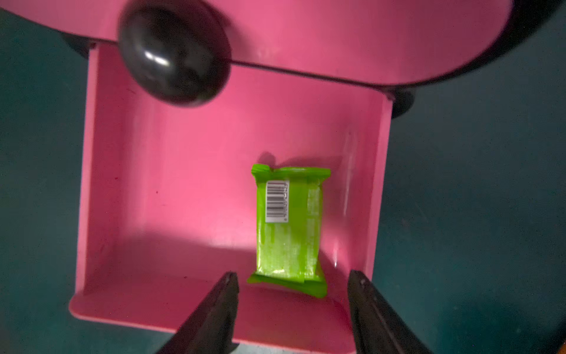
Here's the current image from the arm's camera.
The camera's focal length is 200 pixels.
The lateral and vertical move bringing the gripper in line with the green packet at pixel (289, 191) is 1mm right and 20mm up.
In the pointing direction, the distance still to close between the jaws and the green packet at pixel (289, 191) is 50mm.
